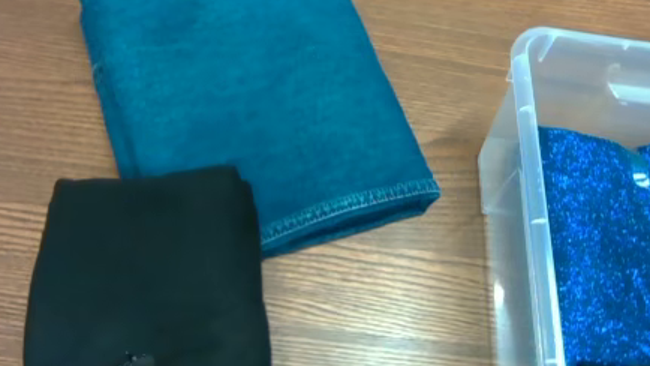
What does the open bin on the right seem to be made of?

Clear plastic

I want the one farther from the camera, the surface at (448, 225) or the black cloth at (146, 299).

The surface at (448, 225)

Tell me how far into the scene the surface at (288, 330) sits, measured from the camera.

37.1 cm

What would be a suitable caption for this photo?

Folded fabric items lie on a wood-grain surface beside a bin holding something glittery.

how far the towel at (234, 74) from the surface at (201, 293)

18.3 cm

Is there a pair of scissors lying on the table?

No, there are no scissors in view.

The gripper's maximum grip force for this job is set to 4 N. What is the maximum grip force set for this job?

4 N

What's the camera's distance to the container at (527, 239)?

27.8 cm

